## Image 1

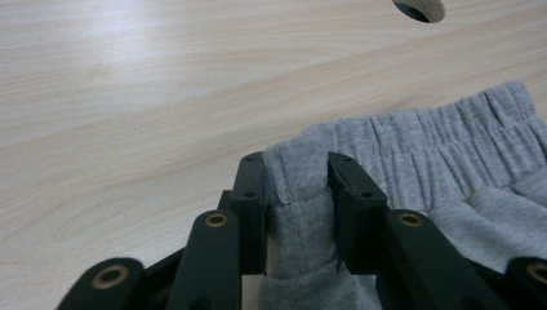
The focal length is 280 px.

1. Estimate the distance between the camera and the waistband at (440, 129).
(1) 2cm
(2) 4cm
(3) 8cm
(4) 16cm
(4)
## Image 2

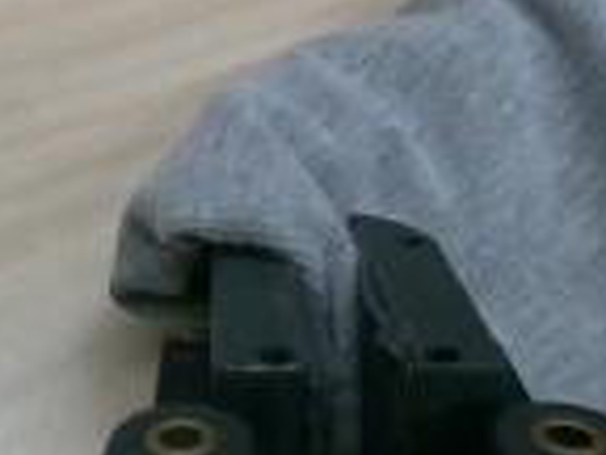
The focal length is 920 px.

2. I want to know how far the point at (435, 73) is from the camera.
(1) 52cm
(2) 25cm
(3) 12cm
(3)
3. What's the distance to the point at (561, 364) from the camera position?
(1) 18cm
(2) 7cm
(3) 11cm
(3)
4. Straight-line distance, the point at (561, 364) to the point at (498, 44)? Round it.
4cm
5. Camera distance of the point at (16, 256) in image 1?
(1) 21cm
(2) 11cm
(2)
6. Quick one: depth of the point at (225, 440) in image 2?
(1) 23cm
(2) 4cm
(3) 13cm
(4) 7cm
(4)
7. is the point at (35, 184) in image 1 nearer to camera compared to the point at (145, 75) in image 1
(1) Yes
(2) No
(1)
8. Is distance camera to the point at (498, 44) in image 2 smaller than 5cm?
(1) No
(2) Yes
(1)
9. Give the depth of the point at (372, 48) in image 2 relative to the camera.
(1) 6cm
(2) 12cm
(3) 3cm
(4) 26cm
(2)
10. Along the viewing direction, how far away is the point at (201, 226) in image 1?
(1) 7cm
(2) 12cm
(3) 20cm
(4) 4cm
(1)
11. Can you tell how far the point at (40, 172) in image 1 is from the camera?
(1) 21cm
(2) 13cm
(2)
